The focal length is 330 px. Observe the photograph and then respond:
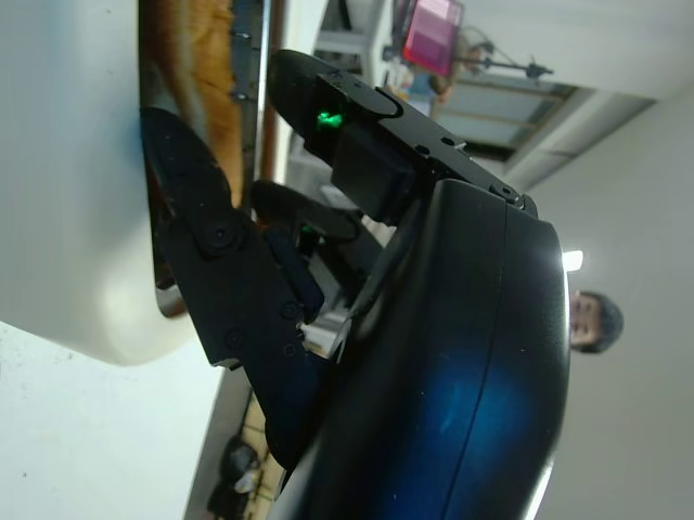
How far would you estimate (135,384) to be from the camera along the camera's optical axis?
357 mm

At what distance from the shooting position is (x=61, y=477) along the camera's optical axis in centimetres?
28.4

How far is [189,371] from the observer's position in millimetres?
465

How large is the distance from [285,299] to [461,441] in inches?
1.74

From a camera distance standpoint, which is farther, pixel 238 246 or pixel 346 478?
pixel 238 246

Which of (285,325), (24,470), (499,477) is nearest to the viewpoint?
(499,477)

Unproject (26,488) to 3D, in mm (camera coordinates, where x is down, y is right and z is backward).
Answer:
(185, -248, -247)

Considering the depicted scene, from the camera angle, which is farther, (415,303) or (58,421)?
(58,421)

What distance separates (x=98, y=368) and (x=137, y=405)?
100mm

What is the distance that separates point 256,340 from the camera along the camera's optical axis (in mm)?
73

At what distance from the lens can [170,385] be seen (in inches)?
16.87

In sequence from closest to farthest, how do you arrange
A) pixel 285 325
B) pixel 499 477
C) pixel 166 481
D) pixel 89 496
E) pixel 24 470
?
1. pixel 499 477
2. pixel 285 325
3. pixel 24 470
4. pixel 89 496
5. pixel 166 481

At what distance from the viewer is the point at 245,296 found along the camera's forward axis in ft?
0.25

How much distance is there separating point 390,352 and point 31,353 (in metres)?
0.29

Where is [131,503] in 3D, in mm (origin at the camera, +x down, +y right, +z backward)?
(314, -262, -406)

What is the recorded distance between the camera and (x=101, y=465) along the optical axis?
33.5cm

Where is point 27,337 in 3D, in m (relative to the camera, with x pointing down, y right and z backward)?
(0.058, -0.219, -0.226)

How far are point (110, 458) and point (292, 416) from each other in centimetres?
40.9

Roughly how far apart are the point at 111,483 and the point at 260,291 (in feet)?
1.45

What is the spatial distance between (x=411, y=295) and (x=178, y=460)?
60.2 centimetres

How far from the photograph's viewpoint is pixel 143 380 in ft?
1.22

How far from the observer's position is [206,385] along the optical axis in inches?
20.94
